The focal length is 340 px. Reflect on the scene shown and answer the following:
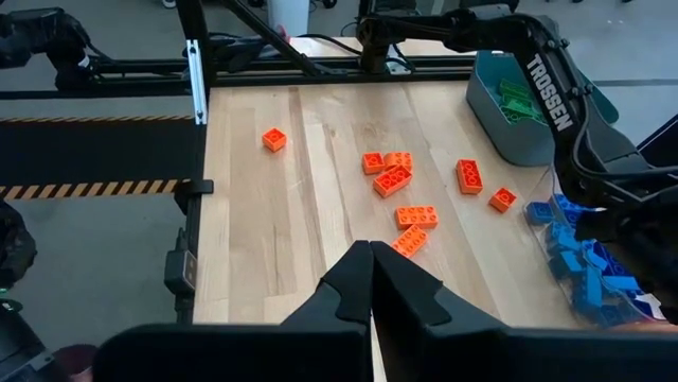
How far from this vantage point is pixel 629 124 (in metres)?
2.094

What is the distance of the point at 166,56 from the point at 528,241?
221.6 cm

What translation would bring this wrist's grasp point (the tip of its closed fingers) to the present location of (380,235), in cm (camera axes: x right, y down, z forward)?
(5.3, 4.8, 43.6)

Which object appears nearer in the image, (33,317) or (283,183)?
(283,183)

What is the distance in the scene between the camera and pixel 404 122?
705 mm

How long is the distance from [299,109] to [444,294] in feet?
2.176

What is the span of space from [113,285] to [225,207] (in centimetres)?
105.0

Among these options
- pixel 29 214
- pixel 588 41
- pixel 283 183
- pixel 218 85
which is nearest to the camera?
pixel 283 183

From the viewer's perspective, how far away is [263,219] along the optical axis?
21.33 inches

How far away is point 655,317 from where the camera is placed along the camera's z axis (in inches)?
18.70

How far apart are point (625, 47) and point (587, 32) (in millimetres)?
294

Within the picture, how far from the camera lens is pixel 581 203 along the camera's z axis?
0.369 meters

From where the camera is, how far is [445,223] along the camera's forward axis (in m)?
0.570

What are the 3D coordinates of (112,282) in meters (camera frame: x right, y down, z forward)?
(-0.864, 0.340, 1.294)

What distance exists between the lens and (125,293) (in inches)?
50.21

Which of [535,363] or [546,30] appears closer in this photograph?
[535,363]

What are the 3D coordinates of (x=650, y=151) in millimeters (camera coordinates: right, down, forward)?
(1340, -181, 1469)

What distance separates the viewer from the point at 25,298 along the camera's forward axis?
4.048 ft

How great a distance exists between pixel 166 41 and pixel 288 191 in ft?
6.874

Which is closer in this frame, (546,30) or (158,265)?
(546,30)

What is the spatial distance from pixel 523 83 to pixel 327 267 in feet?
2.043

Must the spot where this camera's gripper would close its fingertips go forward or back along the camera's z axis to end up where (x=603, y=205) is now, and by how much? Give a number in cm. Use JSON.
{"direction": "forward", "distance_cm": 24.2}

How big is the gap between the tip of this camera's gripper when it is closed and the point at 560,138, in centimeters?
36.8

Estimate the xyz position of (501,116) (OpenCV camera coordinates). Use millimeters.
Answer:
(302, -144, 641)

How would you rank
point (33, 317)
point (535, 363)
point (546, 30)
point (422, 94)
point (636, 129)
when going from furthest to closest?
1. point (636, 129)
2. point (33, 317)
3. point (422, 94)
4. point (546, 30)
5. point (535, 363)

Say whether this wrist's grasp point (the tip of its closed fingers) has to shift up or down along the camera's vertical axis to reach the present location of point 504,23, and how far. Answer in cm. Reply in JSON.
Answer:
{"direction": "up", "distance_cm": 22.2}

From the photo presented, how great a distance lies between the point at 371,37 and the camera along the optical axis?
0.681 m
